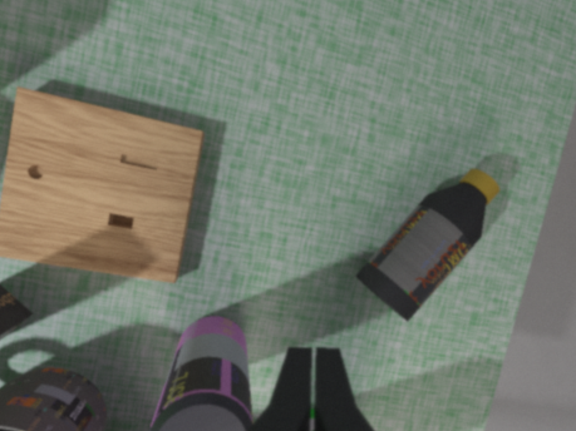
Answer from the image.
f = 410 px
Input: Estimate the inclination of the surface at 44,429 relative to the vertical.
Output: 0°
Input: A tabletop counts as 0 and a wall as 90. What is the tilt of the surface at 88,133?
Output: 0°
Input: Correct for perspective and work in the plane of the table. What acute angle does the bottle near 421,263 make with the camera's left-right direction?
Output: 48°
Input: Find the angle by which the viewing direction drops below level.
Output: 81°
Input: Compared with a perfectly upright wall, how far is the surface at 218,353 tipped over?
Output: 0°
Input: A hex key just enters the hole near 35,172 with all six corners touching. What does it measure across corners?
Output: 0.01 metres
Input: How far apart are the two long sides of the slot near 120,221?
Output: 0.01 metres
